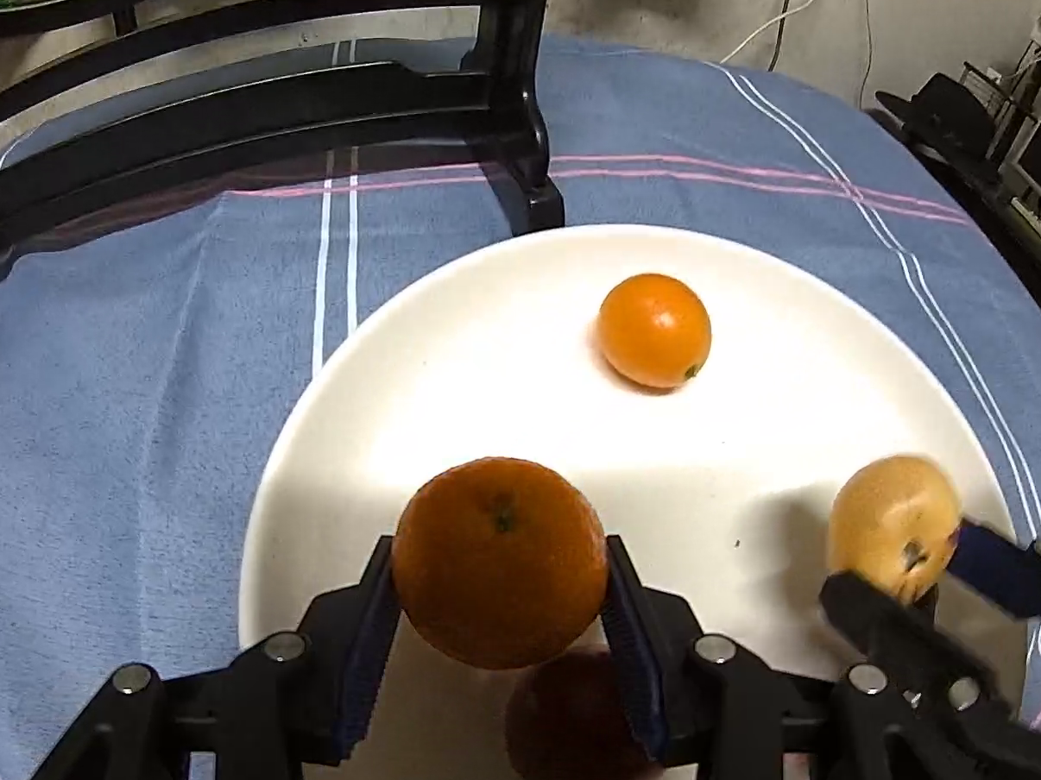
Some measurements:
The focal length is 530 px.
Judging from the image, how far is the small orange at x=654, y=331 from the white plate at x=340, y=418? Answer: Between the small orange at x=654, y=331 and the white plate at x=340, y=418, the distance is 9.6 cm.
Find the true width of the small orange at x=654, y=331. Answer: The real width of the small orange at x=654, y=331 is roughly 3.8 cm.
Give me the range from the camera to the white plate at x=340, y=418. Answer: The estimated depth of the white plate at x=340, y=418 from the camera is 13.8 cm.
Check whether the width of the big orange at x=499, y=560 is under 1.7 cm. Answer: no
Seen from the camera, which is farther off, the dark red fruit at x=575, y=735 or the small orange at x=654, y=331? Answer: For the dark red fruit at x=575, y=735 versus the small orange at x=654, y=331, the deeper object is the small orange.
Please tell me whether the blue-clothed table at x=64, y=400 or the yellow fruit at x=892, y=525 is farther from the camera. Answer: Of the pair the blue-clothed table at x=64, y=400 and the yellow fruit at x=892, y=525, the one farther out is the blue-clothed table.
